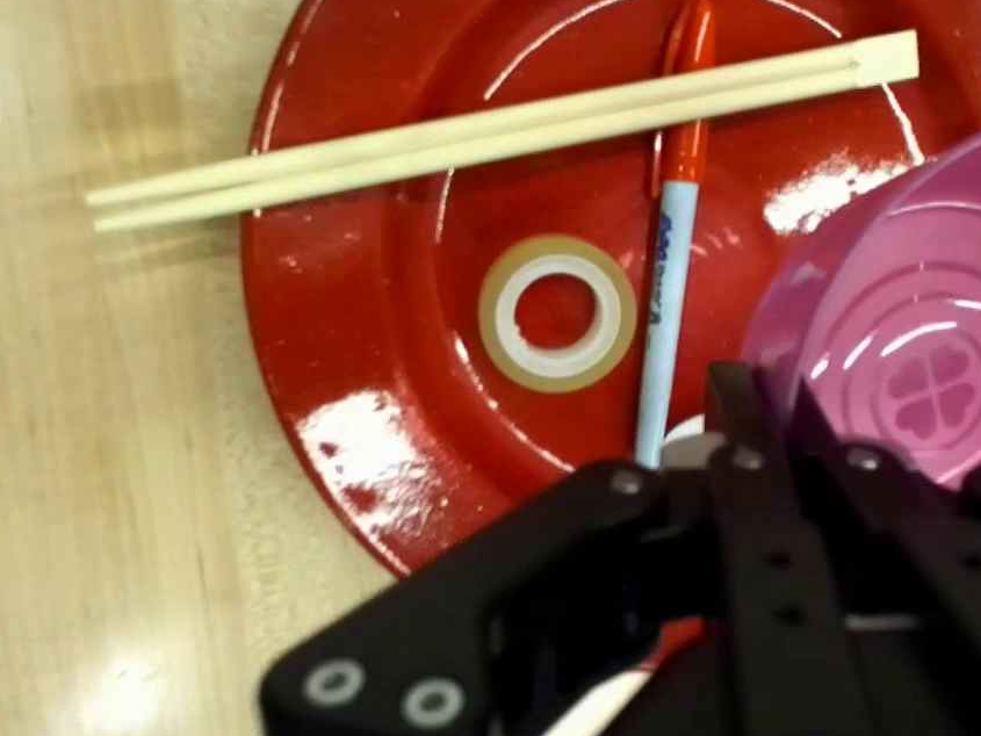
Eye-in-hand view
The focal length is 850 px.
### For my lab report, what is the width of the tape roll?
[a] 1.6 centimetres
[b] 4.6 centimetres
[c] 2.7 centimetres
[b]

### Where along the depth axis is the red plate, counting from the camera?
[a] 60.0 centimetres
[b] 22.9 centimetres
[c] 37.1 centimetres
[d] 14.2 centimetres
[b]

